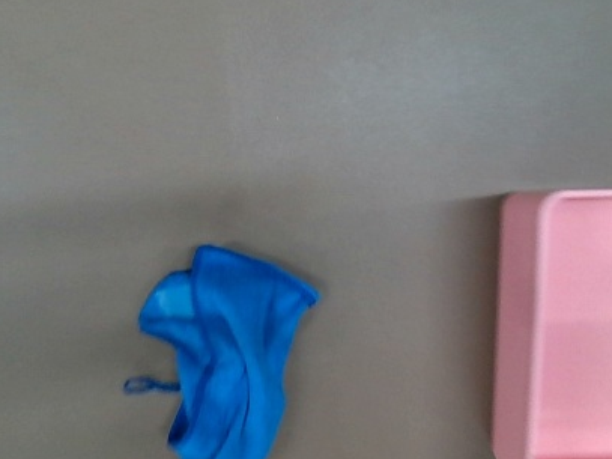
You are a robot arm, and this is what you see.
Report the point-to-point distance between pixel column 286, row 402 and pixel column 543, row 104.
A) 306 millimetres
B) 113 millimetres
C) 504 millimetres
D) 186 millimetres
A
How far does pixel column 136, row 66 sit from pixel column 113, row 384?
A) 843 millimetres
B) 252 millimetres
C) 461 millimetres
B
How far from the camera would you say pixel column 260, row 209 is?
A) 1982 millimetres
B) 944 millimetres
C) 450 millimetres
C
